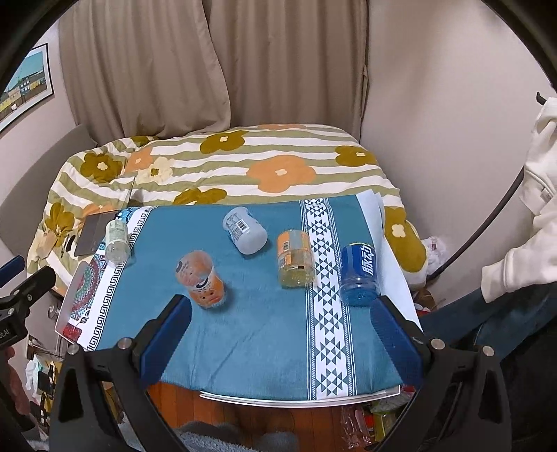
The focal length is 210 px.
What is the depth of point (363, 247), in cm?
33.0
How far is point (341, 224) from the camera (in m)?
0.449
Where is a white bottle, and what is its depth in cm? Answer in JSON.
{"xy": [244, 229], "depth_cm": 36.8}
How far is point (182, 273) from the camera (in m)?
0.286
